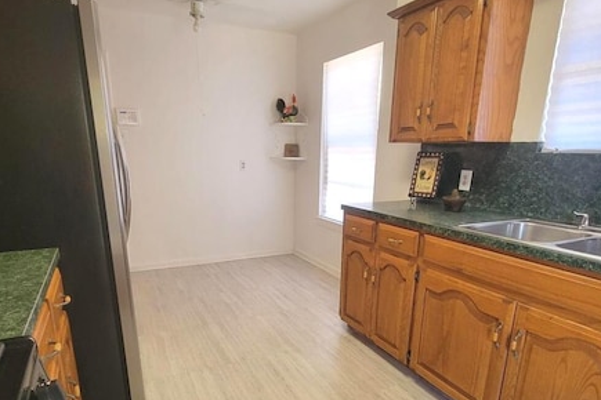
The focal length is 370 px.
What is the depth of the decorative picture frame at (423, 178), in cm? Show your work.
Endpoints: (431, 151), (422, 198)
True span ≈ 32.5 cm
Apparent span = √((431 − 422)² + (198 − 151)²) = 48 px
Depth = focal length × true span / apparent span = 370 × 32.5 / 48 = 250.5 cm
